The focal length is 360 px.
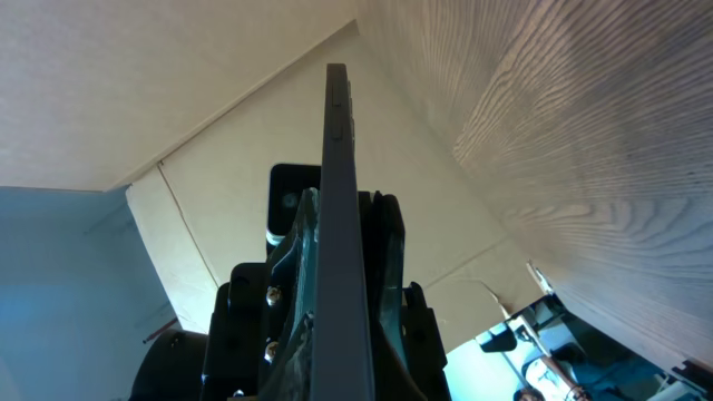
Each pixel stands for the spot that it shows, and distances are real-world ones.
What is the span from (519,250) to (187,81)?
0.782 metres

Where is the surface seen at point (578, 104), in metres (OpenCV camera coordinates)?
(0.170, -0.072, 0.271)

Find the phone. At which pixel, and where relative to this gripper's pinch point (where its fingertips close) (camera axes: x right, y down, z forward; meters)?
[340, 201], offset (-0.003, -0.034, -0.008)

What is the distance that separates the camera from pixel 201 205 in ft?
3.183

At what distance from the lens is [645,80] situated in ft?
0.668

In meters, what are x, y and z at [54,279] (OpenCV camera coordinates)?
(-1.868, 0.500, 2.233)

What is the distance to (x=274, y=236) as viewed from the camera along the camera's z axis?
197 millimetres

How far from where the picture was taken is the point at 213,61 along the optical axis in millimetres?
708

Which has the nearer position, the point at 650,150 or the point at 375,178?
the point at 650,150

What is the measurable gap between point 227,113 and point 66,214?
7.044 ft

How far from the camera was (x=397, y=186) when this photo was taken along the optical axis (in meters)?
0.868

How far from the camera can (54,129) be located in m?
0.636

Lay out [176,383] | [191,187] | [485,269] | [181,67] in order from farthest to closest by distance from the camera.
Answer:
1. [191,187]
2. [485,269]
3. [181,67]
4. [176,383]

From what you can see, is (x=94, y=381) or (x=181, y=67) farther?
(x=94, y=381)

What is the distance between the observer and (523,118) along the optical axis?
0.369m

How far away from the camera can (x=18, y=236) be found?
2.146m

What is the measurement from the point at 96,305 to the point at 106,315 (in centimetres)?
9.5

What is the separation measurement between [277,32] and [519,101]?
55.0cm
